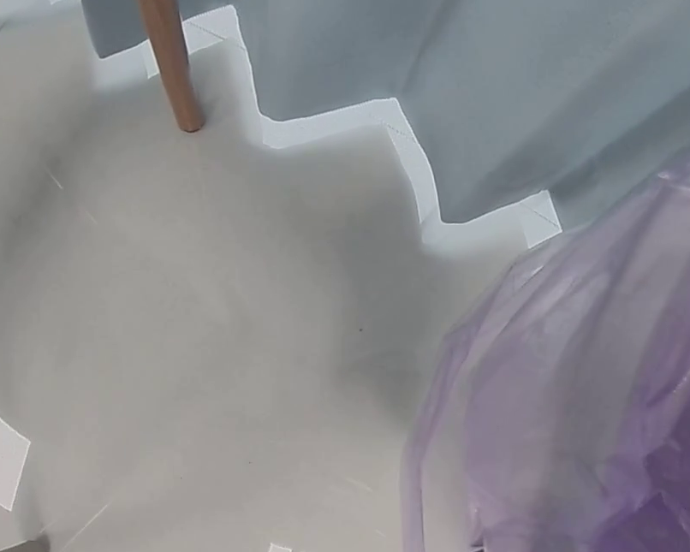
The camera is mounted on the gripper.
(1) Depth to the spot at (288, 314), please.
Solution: approx. 43.2cm
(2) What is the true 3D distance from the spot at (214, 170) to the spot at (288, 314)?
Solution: approx. 16.1cm
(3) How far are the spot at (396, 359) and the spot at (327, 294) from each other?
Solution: approx. 9.1cm
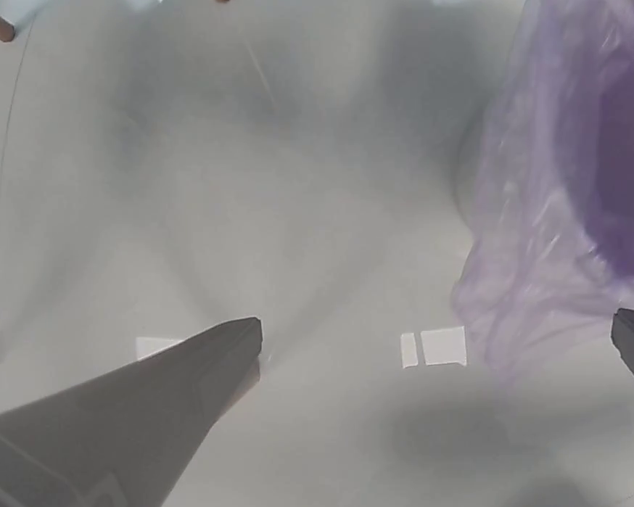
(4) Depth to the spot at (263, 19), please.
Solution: approx. 39.0cm
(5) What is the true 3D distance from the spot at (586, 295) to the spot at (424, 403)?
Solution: approx. 28.3cm
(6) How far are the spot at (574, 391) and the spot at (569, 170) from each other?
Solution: approx. 35.3cm
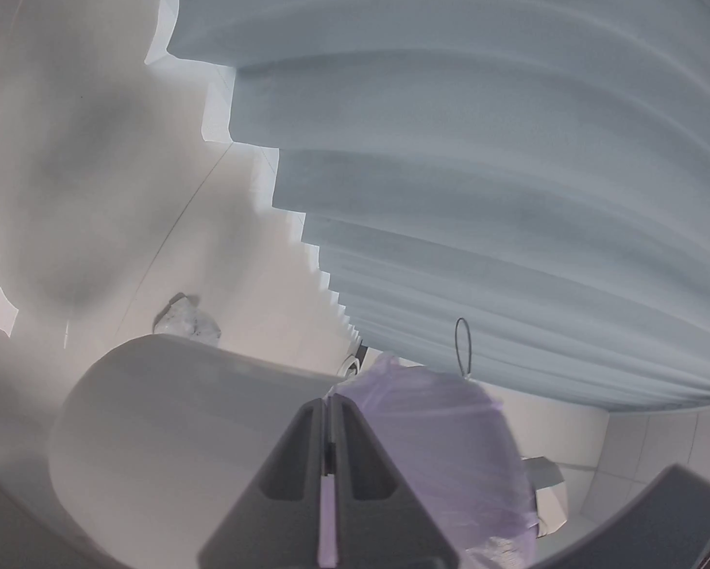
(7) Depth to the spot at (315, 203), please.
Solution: approx. 51.7cm
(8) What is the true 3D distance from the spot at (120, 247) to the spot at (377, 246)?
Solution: approx. 57.2cm
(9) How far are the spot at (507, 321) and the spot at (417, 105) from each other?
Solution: approx. 76.5cm
